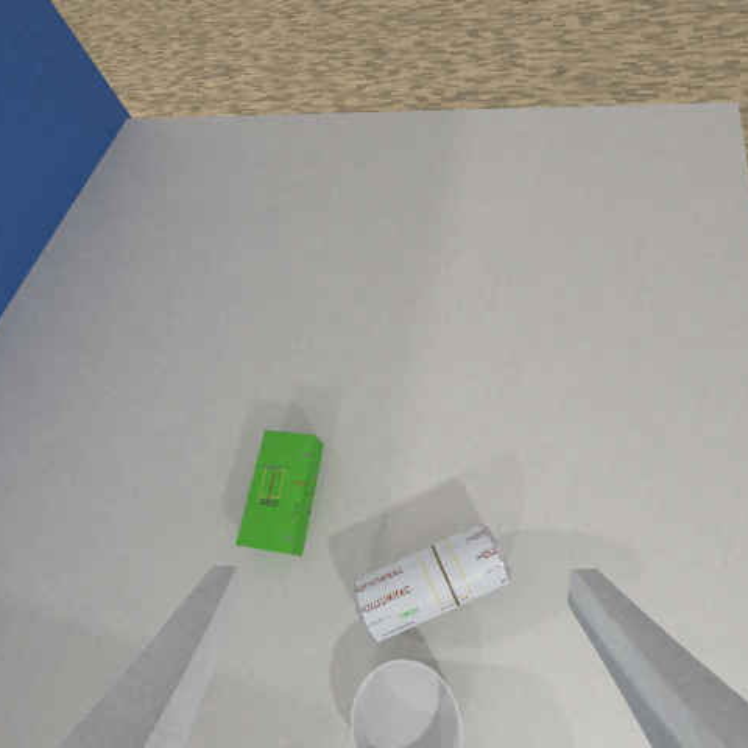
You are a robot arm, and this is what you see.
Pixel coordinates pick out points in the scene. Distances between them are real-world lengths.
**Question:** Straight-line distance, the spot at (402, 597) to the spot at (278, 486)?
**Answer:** 6.3 in

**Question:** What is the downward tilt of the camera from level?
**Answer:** 63 degrees

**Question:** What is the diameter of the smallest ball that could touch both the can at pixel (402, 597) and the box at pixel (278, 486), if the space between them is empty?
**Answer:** 2.6 in

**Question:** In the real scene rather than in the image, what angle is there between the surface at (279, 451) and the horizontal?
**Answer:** 0 degrees

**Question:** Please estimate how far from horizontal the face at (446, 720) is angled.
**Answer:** 0 degrees

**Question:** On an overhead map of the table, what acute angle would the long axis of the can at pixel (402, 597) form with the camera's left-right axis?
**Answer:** 22 degrees

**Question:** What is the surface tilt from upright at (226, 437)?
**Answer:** 90 degrees

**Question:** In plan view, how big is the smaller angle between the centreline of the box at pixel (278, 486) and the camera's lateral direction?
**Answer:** 82 degrees

